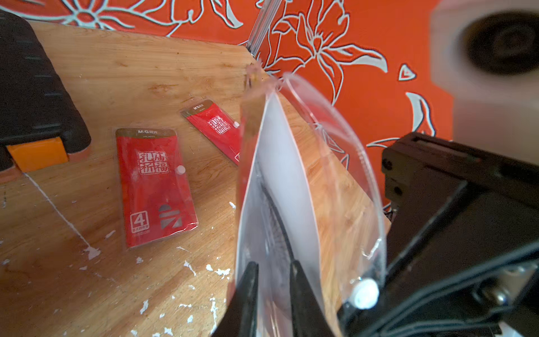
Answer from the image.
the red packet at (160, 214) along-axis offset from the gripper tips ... 12.6 centimeters
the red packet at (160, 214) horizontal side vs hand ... Left
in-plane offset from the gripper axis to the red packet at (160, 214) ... Left: 14.4 centimeters; down: 7.6 centimeters
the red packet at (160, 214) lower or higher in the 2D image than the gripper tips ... Higher
